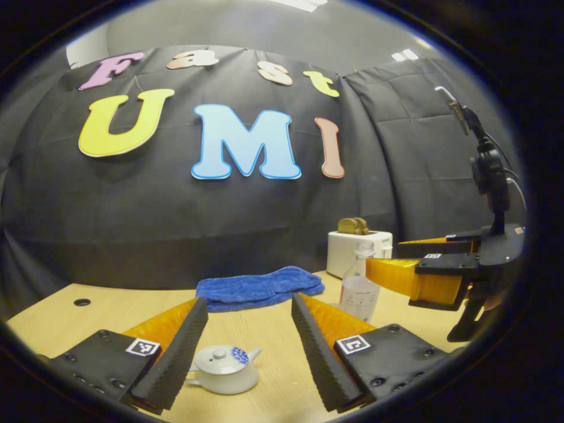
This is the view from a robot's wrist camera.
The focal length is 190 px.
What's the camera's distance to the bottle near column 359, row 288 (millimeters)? 234 millimeters
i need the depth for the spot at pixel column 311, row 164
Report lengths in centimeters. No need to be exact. 68 centimeters
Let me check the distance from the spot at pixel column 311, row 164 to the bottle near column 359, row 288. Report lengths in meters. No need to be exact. 0.55 meters
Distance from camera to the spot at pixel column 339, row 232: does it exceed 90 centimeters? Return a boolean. false
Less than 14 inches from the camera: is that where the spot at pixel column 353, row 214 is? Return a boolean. false
